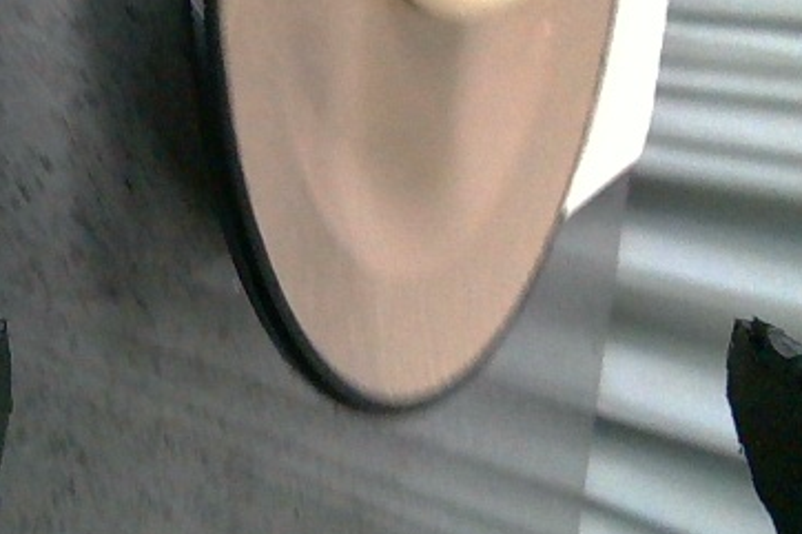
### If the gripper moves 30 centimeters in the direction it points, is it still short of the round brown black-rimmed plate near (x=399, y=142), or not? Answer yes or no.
no

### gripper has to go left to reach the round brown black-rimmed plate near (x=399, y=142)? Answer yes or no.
no

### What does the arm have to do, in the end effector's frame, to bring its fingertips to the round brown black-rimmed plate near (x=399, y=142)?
2.3 centimeters right; 4.6 centimeters down; 12.8 centimeters forward

